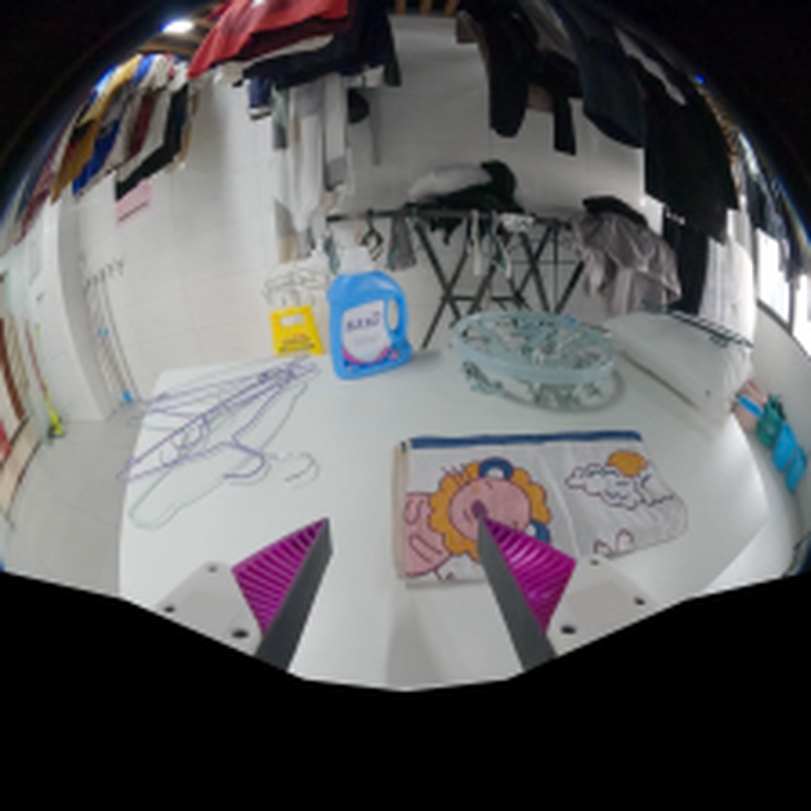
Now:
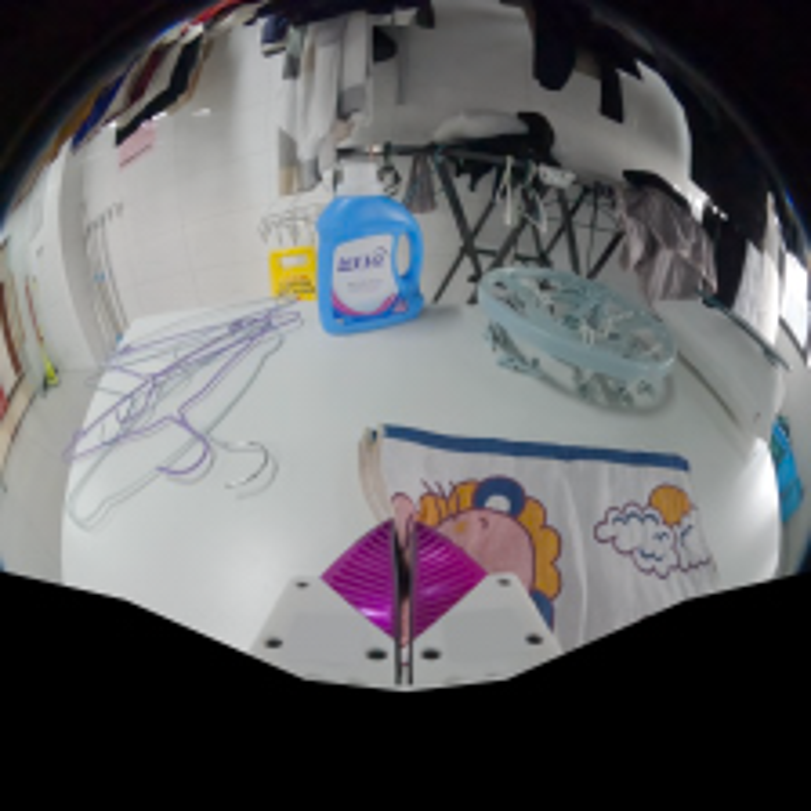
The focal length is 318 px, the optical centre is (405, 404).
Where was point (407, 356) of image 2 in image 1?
[403, 390]
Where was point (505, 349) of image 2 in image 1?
[475, 378]
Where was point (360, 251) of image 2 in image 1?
[361, 314]
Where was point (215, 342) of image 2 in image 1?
[249, 389]
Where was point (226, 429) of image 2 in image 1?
[275, 446]
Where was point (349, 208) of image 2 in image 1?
[350, 283]
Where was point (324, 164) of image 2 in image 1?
[316, 233]
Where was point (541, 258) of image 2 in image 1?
[515, 297]
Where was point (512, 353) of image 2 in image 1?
[481, 380]
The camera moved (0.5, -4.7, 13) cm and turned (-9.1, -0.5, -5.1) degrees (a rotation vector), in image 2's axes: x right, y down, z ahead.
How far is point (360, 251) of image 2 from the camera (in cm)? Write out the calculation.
Same point in image 1: (361, 314)
Lens distortion: too large to triangulate
Depth ≈ 36.1 cm
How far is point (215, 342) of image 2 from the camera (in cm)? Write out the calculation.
Same point in image 1: (249, 389)
Lens distortion: too large to triangulate
Depth ≈ 41.4 cm
